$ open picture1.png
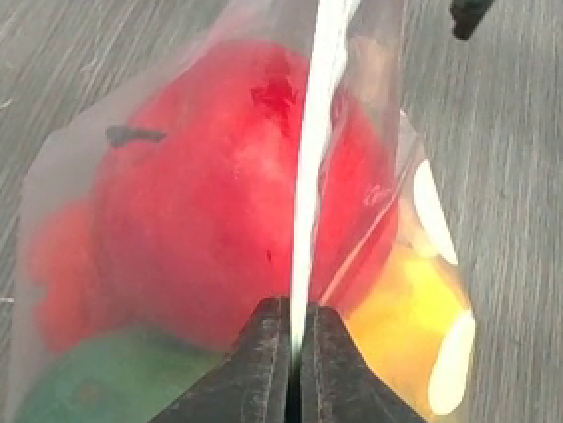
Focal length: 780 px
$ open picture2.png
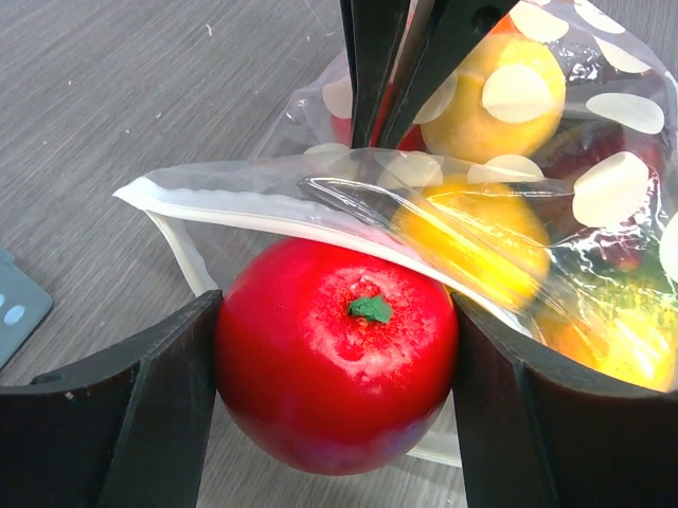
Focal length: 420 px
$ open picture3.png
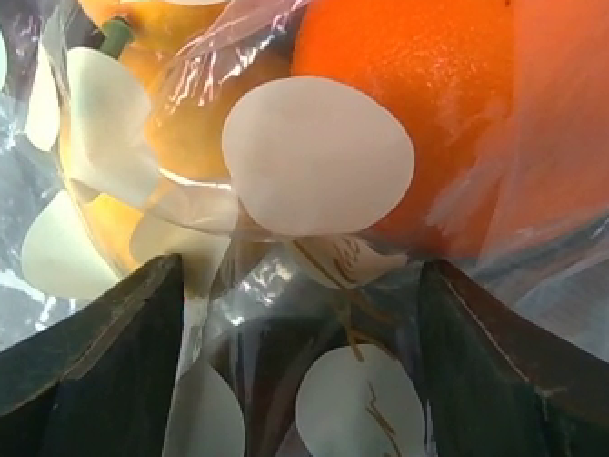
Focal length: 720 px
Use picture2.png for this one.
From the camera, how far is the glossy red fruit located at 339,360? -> 0.100 metres
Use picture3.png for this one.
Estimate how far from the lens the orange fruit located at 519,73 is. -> 0.106 metres
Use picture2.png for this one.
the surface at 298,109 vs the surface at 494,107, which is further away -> The surface at 298,109
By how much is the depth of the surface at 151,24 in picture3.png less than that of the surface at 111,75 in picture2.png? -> 0.157 metres
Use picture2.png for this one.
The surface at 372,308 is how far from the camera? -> 0.104 metres
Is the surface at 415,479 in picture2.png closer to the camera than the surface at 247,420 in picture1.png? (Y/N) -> N
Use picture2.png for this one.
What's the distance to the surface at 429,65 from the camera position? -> 0.139 metres
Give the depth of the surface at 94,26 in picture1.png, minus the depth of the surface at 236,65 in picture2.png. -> 0.142 metres
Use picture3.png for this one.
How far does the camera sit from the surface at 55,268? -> 0.156 metres
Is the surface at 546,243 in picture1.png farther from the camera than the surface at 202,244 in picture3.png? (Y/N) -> Y
